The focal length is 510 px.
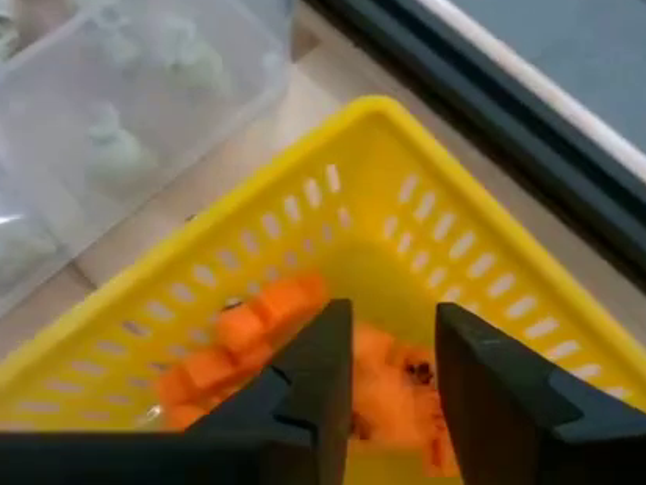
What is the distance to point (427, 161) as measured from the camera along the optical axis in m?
0.12

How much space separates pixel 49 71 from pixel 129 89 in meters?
0.02

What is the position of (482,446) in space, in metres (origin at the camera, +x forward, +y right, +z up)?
(0.078, 0.025, -0.032)

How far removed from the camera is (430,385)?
5.78 inches

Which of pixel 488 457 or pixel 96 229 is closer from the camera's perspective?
pixel 488 457

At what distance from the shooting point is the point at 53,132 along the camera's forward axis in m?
0.13

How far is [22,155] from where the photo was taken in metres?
0.12

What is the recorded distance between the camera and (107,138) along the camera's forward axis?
14.2cm

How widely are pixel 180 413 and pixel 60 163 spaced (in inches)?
2.94

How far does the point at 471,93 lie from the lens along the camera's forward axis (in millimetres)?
171

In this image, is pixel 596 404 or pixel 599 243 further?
pixel 599 243

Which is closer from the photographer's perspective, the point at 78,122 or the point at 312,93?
the point at 78,122

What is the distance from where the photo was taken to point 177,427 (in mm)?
149

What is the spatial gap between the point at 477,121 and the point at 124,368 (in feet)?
0.43

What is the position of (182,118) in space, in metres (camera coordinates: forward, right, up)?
(0.160, -0.043, 0.038)

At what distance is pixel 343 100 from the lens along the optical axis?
0.19 m

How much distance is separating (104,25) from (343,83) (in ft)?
0.33
